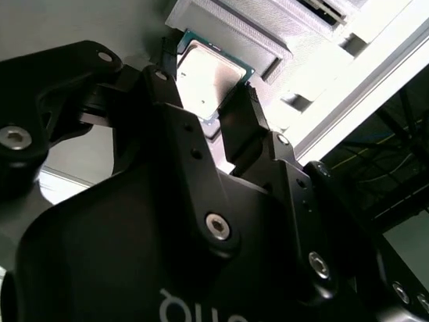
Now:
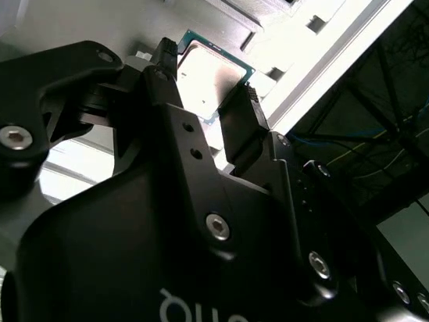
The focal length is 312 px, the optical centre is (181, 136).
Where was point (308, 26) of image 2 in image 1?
[343, 46]
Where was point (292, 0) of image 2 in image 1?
[335, 22]
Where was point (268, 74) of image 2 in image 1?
[290, 102]
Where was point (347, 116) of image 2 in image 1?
hidden
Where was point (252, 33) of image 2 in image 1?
[278, 59]
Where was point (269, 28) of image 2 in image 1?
[297, 52]
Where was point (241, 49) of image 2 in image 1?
[263, 79]
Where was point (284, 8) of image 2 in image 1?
[323, 32]
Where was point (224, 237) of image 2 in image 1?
on the gripper
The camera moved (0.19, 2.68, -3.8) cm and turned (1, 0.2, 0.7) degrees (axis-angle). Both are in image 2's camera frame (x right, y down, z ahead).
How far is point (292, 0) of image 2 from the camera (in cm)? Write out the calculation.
In image 1: (335, 22)
Lens distortion: small
Without the rotation = (335, 22) rotated by (-1, -0.2, -0.7) degrees = (331, 26)
Disparity in x = 331 - 292 = 39 px
Pixels from centre = 331 - 181 = 150 px
Depth = (focal length * move right - pixels from centre * move ahead) / disparity = (312 * 0.19 - 150 * (-3.8)) / 39 = (59.28 - (-570)) / 39 = 629.28 / 39 = 16.1 cm
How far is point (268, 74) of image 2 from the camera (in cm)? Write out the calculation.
In image 1: (290, 102)
Lens distortion: small
Without the rotation = (290, 102) rotated by (-1, -0.2, -0.7) degrees = (288, 106)
Disparity in y = 106 - 74 = 32 px
Pixels from centre = 106 - 136 = -30 px
Depth = (focal length * move down - pixels from centre * move ahead) / disparity = (312 * 2.68 - (-30) * (-3.8)) / 32 = (836.16 - 114) / 32 = 722.16 / 32 = 22.6 cm
